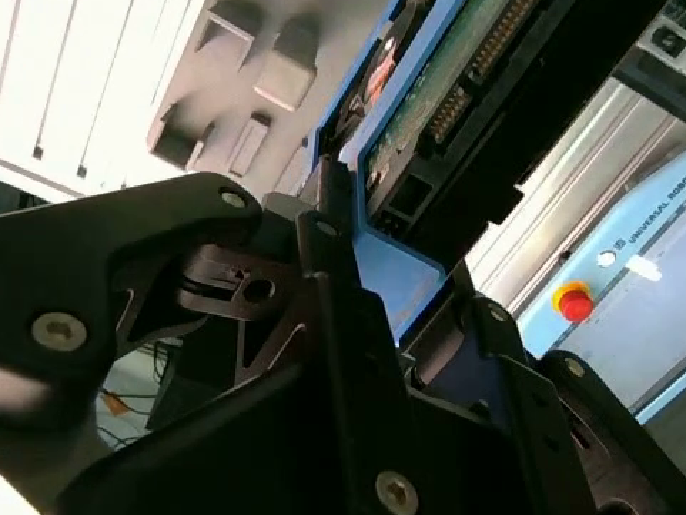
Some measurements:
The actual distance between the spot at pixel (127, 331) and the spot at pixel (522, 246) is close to 501 mm.
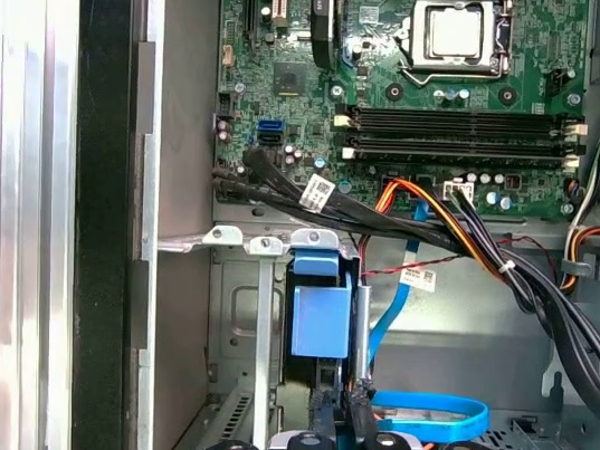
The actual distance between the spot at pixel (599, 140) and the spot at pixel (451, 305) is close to 147 mm.
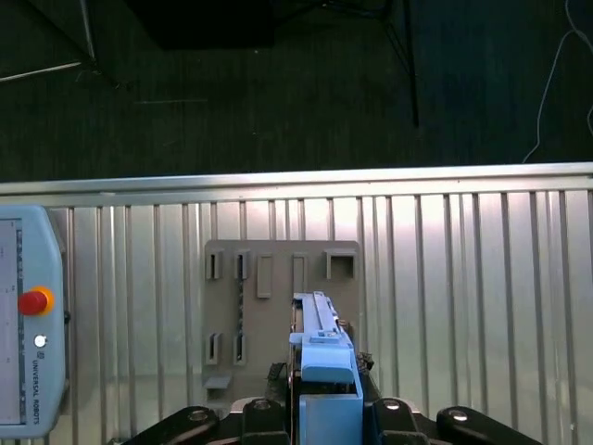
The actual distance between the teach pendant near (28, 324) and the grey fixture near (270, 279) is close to 308 mm.
